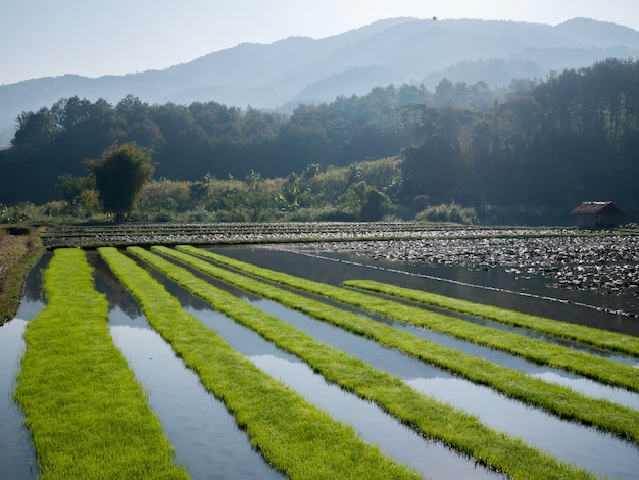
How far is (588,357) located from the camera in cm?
1476

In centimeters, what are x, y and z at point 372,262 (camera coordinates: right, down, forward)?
(321, 140, 3741)

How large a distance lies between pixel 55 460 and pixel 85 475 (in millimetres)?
791

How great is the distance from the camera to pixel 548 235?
2312 inches

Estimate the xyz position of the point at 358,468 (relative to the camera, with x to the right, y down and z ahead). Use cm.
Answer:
(57, 329, 883)

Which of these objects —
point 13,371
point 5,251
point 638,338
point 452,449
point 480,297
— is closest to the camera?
point 452,449

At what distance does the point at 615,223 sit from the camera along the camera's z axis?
7050cm

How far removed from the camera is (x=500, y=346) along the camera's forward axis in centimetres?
1600

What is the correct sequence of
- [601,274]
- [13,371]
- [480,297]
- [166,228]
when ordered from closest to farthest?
[13,371], [480,297], [601,274], [166,228]

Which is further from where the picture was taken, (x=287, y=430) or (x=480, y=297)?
(x=480, y=297)

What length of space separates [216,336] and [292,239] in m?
35.5

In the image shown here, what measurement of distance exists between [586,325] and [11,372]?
1600cm

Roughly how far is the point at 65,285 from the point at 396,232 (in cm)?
4252

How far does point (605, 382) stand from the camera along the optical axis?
43.2 ft

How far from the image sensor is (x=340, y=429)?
10.2 meters

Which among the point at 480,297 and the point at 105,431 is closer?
the point at 105,431

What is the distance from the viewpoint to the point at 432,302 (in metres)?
22.8

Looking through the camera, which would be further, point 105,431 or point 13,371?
point 13,371

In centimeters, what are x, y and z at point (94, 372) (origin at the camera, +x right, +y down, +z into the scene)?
(-492, 289, 1340)

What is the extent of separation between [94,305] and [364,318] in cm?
947

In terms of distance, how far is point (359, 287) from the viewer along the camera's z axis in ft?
89.0

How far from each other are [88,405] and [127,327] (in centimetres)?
750

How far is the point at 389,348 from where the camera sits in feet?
53.1
